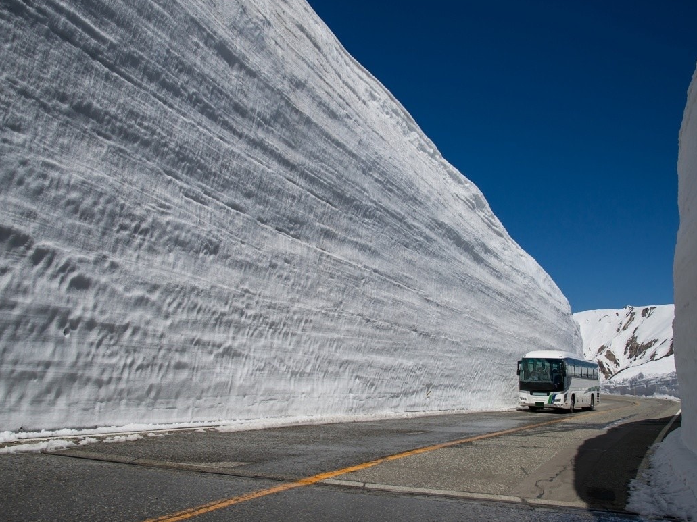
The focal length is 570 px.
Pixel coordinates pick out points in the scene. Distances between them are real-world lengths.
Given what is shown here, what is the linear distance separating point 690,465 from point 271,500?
14.0 ft

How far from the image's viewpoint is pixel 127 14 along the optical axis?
9.89 m

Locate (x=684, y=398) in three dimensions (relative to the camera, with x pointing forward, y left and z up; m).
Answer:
(8.61, -5.09, -2.08)

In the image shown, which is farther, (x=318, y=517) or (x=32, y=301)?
(x=32, y=301)

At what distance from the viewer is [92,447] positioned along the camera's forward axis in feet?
21.6

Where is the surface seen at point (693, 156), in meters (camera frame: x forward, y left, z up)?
(7.60, -4.63, 1.40)

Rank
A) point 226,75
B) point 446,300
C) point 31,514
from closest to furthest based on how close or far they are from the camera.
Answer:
point 31,514
point 226,75
point 446,300

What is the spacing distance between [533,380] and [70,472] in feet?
65.7

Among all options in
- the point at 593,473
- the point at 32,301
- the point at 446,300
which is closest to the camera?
the point at 593,473

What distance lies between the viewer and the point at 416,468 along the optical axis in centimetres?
580

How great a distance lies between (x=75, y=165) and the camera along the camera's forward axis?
328 inches

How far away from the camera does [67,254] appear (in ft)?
26.1

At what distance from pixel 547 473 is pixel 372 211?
12.4 m

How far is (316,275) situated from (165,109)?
5410 millimetres

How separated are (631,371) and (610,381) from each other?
333 centimetres

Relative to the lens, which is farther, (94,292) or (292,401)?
(292,401)

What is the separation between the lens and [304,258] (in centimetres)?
1377

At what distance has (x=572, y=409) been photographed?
75.4 feet

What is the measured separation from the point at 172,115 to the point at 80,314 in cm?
433

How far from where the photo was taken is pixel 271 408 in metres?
11.9

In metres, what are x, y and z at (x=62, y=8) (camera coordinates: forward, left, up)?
(8.53, 4.23, 3.74)

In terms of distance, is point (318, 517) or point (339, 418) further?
point (339, 418)

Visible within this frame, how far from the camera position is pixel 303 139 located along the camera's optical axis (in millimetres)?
14705
